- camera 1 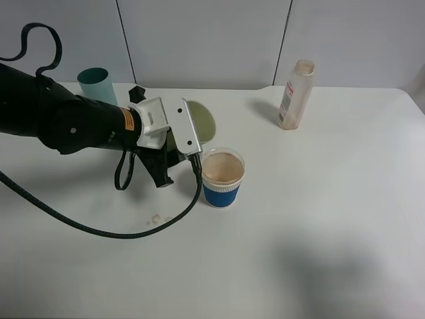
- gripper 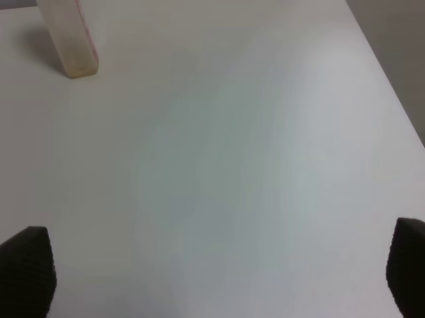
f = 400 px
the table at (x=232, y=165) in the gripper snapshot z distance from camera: 42.0 cm.
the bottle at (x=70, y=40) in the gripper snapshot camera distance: 45.9 cm.
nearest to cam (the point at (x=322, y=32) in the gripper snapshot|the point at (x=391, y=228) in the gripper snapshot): The point at (x=391, y=228) in the gripper snapshot.
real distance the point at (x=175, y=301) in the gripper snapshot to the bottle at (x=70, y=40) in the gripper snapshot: 31.0 cm.
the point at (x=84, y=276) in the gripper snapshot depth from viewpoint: 34.1 cm.
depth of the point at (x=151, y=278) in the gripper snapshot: 34.1 cm.
